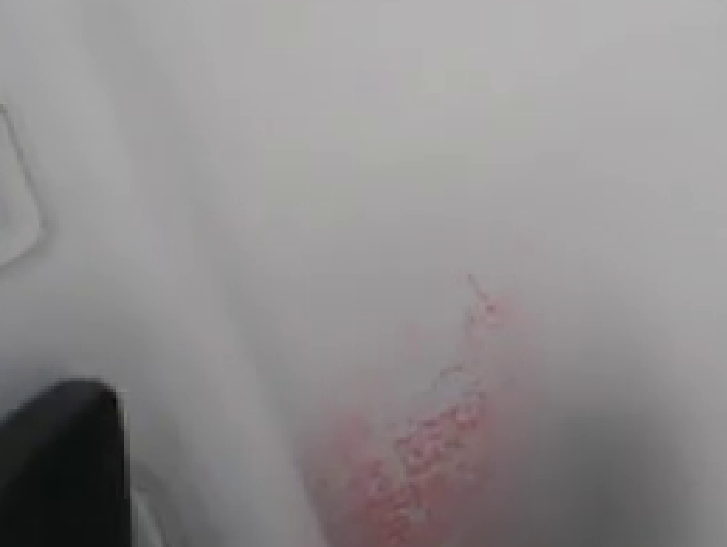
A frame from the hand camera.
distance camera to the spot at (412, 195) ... 163mm.
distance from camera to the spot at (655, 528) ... 153mm.
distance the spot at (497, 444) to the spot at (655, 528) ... 19mm.
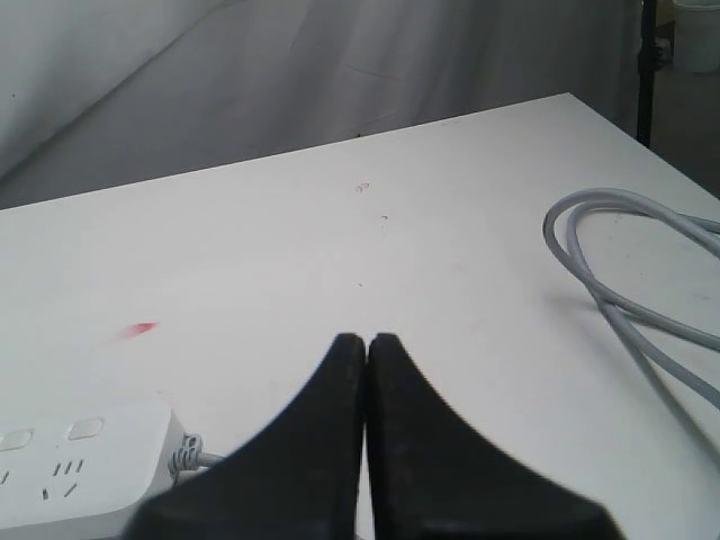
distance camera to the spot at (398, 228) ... 495mm.
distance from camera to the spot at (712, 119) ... 2026mm.
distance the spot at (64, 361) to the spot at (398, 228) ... 286mm.
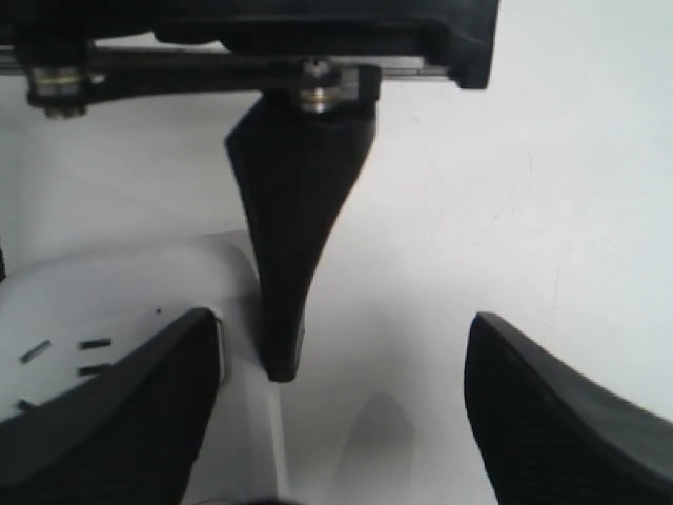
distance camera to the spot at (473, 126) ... 187mm.
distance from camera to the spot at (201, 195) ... 177mm.
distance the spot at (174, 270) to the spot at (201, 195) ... 45mm.
